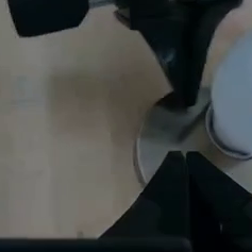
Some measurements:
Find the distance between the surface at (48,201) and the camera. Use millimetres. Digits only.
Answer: 243
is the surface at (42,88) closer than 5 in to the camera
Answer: No.
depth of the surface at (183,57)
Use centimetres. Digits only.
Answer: 21.5
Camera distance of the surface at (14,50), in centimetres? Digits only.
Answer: 27.2
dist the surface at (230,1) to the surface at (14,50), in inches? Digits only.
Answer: 6.6
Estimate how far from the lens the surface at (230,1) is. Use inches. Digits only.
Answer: 7.7
